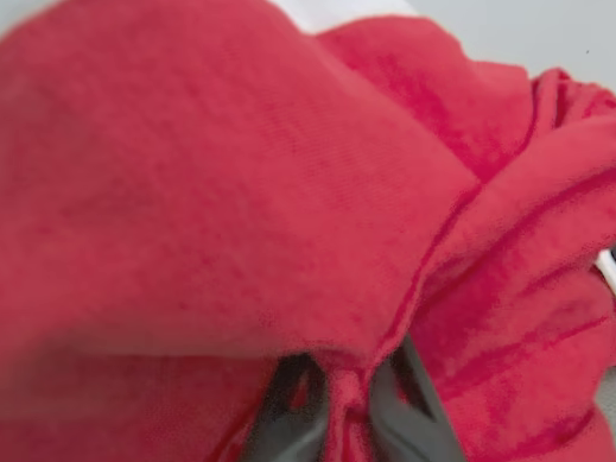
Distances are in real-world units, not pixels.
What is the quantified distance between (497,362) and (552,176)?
0.118ft

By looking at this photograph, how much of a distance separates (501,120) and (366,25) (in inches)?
1.36

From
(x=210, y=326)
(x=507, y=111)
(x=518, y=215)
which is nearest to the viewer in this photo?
(x=210, y=326)

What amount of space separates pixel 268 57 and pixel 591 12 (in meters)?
1.010

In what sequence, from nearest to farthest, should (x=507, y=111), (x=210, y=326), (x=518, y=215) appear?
(x=210, y=326)
(x=518, y=215)
(x=507, y=111)

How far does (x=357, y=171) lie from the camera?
0.284 feet

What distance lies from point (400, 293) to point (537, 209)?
0.119 ft

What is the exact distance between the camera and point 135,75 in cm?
7.7

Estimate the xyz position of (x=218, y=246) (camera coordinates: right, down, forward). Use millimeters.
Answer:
(-11, 2, 74)

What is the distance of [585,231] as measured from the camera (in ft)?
0.361

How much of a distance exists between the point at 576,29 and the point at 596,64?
10.2 centimetres

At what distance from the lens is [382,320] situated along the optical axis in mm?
84

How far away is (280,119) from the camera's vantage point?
0.081 meters

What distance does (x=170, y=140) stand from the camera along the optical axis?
0.076 meters

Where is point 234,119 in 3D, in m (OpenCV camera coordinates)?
(-0.009, -0.014, 0.078)

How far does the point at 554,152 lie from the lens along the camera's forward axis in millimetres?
110

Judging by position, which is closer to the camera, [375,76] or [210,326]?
[210,326]

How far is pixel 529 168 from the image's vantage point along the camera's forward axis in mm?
106

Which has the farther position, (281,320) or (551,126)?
(551,126)

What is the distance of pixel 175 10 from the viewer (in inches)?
3.11

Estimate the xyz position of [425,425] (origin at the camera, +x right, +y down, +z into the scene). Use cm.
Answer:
(1.6, 2.6, 7.5)

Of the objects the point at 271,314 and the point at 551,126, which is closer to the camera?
the point at 271,314
